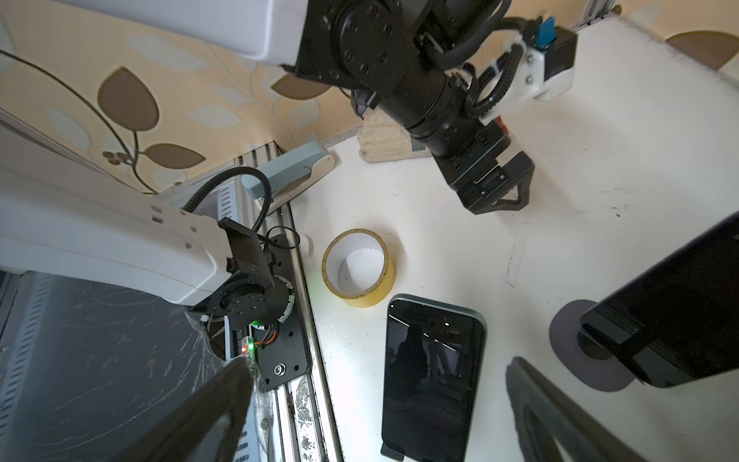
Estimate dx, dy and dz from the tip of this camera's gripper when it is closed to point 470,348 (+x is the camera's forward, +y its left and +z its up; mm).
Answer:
(82, -64, -29)

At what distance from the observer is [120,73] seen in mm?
369

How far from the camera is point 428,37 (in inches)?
7.64

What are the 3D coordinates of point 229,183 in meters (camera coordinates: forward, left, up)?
(0.497, 0.285, 0.073)

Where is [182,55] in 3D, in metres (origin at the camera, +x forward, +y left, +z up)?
(0.379, 0.288, 0.232)

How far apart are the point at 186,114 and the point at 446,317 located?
512mm

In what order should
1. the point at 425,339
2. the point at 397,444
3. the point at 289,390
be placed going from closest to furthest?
the point at 425,339, the point at 397,444, the point at 289,390

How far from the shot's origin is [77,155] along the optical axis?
1.402ft

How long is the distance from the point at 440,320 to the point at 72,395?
537mm

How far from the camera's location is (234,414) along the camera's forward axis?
3.37 inches

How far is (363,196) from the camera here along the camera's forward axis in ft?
1.412

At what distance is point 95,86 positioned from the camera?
370 millimetres

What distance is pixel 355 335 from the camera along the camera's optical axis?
338 millimetres

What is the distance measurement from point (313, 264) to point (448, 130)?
10.47 inches

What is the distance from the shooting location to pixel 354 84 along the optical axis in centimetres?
17.7

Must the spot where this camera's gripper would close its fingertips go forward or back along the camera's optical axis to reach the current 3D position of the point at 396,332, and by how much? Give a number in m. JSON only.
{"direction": "forward", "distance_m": 0.103}

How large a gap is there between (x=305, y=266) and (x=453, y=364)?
0.887ft

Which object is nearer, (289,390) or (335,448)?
(335,448)

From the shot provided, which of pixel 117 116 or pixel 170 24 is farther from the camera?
pixel 117 116

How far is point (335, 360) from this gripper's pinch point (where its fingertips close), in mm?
266

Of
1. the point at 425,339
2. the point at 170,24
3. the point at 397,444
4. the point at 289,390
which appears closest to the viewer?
the point at 170,24

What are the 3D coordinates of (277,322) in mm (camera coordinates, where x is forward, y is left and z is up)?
(348, 136, -124)

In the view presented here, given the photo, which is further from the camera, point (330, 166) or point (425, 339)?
point (330, 166)

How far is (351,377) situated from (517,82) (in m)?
0.348

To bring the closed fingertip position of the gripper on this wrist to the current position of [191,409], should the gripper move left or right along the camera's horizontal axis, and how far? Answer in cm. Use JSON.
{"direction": "left", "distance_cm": 4.8}

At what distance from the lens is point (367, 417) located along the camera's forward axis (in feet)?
0.971

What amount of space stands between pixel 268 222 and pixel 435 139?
12.74 inches
